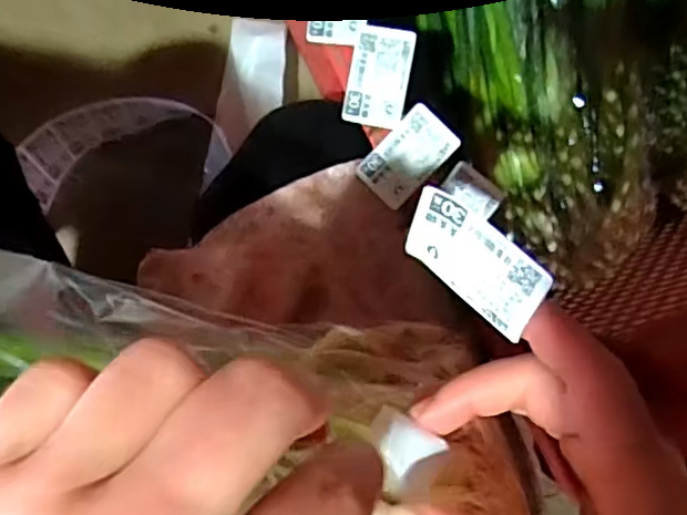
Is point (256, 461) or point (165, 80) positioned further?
point (165, 80)

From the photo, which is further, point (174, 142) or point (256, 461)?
point (174, 142)

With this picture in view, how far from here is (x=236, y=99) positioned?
0.67m

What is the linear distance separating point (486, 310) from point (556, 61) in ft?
1.34

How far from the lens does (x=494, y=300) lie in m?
0.22

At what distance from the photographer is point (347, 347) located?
315mm

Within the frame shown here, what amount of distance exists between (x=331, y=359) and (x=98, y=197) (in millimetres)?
440

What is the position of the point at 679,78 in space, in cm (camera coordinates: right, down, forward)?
(28.4, -15.1, 59.2)

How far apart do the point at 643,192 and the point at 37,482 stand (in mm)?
600

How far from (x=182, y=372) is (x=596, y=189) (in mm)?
544

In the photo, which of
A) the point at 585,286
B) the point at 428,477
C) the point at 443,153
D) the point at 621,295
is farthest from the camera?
the point at 585,286

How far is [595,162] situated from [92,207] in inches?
18.34

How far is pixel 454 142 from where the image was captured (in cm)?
35.9

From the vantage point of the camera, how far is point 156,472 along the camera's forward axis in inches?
4.70

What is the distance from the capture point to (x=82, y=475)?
119 mm

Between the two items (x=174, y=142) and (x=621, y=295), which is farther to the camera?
(x=174, y=142)

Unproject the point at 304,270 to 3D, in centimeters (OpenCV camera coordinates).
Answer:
(-2.2, 0.8, 39.0)

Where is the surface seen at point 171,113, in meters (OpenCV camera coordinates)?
(-0.167, -0.139, 0.666)

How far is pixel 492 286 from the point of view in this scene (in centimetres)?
21.6

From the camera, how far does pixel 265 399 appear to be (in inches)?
5.06

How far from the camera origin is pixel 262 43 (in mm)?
638

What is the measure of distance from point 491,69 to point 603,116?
11.3 centimetres

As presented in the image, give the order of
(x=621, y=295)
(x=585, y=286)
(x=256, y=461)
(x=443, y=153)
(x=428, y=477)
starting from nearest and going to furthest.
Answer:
(x=256, y=461) → (x=428, y=477) → (x=443, y=153) → (x=621, y=295) → (x=585, y=286)
